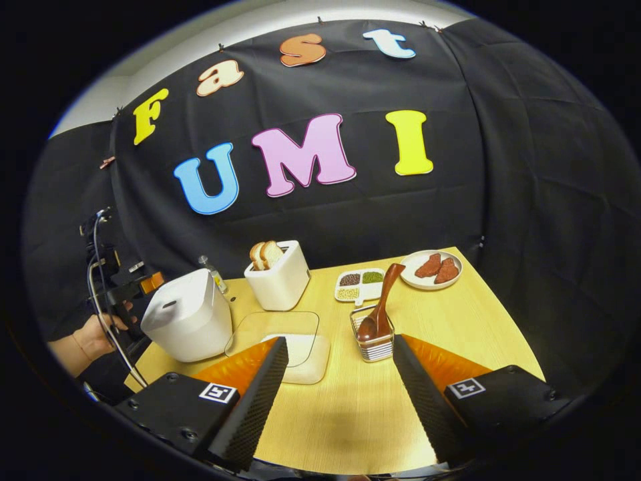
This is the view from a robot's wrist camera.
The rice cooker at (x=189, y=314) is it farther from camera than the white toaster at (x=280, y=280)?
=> no
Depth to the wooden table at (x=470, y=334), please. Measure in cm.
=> 33.4 cm
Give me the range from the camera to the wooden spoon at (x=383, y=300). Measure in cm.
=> 39.0 cm
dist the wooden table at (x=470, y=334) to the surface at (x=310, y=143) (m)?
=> 0.836 m
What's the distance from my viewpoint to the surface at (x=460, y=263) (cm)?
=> 54.0 cm
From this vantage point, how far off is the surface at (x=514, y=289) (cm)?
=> 61.9 cm
